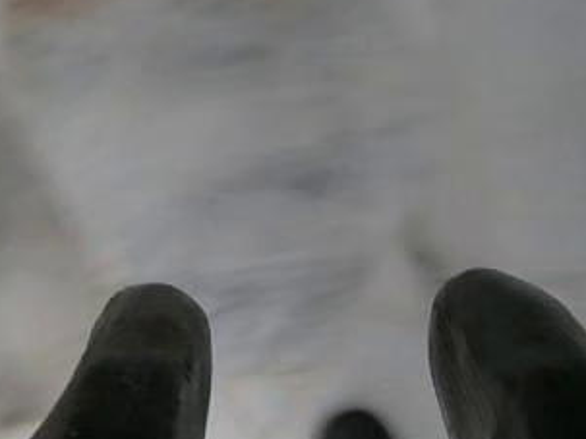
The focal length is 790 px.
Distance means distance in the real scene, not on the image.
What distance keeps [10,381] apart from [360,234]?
1.029 feet

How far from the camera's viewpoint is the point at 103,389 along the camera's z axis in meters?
0.068

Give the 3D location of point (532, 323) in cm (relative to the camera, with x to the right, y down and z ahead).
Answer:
(2.5, 1.1, 8.3)

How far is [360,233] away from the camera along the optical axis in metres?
0.636

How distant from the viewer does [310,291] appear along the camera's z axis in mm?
633

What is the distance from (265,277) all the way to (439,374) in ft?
1.777

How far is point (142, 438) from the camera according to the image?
6.3cm

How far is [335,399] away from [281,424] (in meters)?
0.048

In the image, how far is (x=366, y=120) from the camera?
0.644 m

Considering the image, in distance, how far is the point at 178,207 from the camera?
0.641m

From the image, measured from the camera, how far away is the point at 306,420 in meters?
0.626

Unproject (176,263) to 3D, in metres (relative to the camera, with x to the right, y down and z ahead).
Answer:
(-0.095, 0.037, 0.638)

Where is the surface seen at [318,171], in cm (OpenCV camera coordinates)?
(2.0, -3.8, 64.0)

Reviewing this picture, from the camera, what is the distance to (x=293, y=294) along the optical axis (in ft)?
2.078

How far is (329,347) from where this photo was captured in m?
0.630
